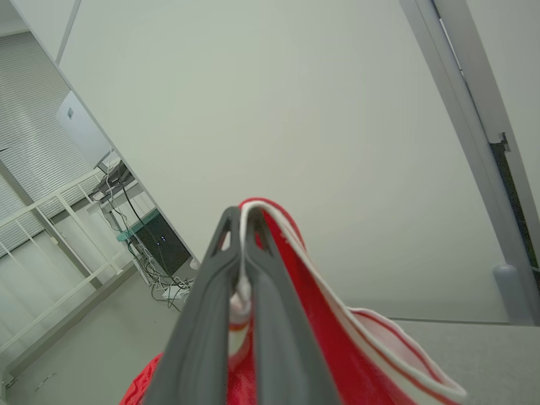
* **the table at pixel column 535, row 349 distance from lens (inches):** 12.5
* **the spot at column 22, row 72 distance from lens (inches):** 63.6
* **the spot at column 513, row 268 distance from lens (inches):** 21.6
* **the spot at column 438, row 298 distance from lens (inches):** 26.2
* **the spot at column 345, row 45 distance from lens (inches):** 18.2
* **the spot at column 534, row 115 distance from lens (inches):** 14.0
